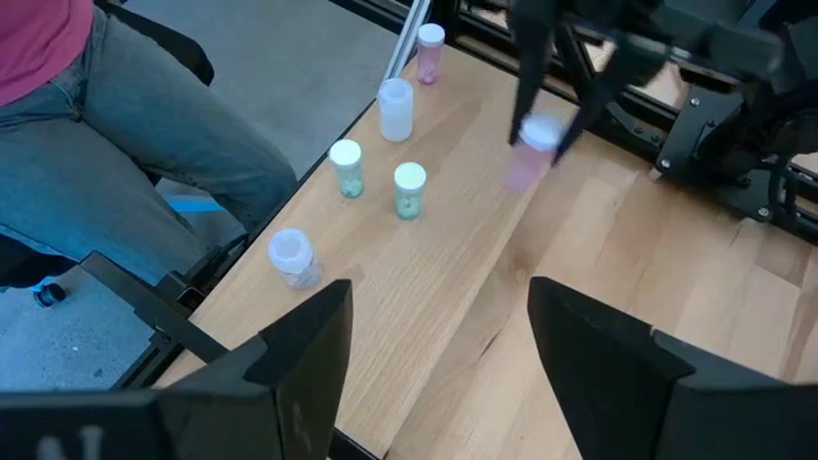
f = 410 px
In a left-right flipped copy of this picture, which side would the small medicine bottle near (345,151) be on relative to the pinkish bottle near (541,132), left or right?
a: right b: left
Answer:
a
Counting pixel columns from the left edge, does the pinkish bottle near (541,132) come before the middle column?
a: yes b: no
Answer:
b
Should someone who says the small medicine bottle near (345,151) appears right of the gripper in the wrist camera view be corrected?
a: yes b: no
Answer:
a
With a left-right mirroring error, which side of the gripper would the white cap near (288,249) show up on in the camera image, left or right?
a: left b: right
Answer:
b
